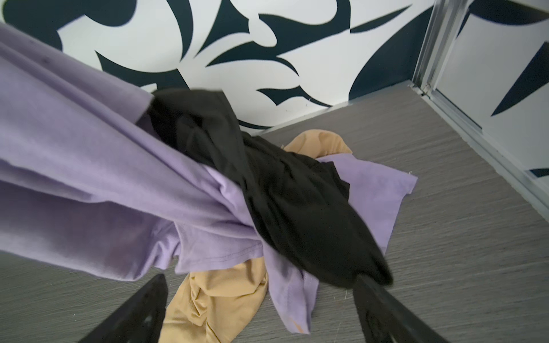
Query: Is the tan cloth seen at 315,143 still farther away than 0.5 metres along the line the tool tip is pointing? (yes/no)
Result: No
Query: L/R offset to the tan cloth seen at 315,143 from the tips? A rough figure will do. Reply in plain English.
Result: Measured sideways from the fingers, the position of the tan cloth seen at 315,143 is 10 centimetres to the right.
